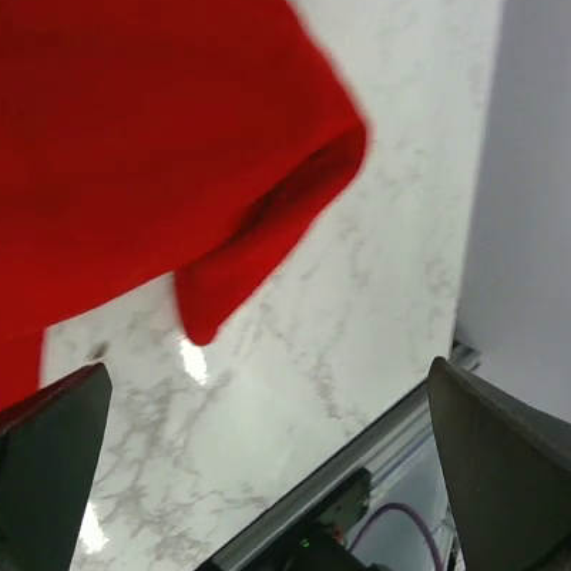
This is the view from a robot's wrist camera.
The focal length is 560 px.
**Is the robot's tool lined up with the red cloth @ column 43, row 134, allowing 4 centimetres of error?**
no

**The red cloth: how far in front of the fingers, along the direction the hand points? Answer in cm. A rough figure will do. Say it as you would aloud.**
ten centimetres

